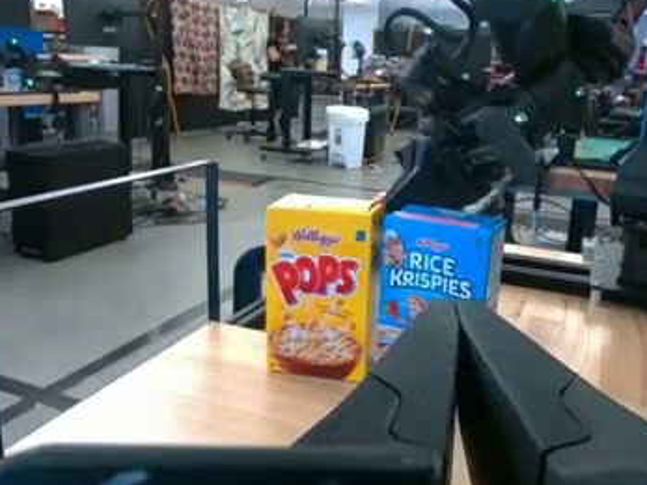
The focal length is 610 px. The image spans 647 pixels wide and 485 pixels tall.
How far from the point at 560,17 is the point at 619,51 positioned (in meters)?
0.071

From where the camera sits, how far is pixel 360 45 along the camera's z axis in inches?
191.33

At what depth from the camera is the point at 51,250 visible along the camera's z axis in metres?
3.388

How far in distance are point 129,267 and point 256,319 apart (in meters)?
2.934

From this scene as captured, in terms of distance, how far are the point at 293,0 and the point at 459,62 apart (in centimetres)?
484.9

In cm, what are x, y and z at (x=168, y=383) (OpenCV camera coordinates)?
(-10.2, 9.4, 42.6)

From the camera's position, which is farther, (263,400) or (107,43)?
(107,43)

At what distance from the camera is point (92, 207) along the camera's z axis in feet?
11.611

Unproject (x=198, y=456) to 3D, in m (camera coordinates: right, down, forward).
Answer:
(-0.007, 0.012, 0.036)

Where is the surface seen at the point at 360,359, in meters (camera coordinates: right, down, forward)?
(0.027, 0.078, 0.410)

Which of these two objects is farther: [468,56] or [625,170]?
[625,170]

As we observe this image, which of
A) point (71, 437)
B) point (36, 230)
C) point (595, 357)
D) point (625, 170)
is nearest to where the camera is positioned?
point (71, 437)

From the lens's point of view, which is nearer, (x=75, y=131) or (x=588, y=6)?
(x=588, y=6)

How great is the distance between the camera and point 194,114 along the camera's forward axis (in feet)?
15.595

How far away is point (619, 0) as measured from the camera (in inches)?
18.85

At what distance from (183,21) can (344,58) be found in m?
1.308

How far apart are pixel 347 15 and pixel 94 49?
1980 millimetres

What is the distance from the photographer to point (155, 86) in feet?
13.441

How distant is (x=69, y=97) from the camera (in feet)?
11.666

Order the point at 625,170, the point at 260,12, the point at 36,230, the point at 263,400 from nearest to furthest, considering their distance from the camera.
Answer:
the point at 263,400
the point at 625,170
the point at 36,230
the point at 260,12

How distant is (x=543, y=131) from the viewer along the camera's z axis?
0.451 m

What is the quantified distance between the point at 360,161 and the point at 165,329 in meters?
2.739

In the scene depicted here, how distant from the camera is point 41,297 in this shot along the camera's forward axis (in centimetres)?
296.6
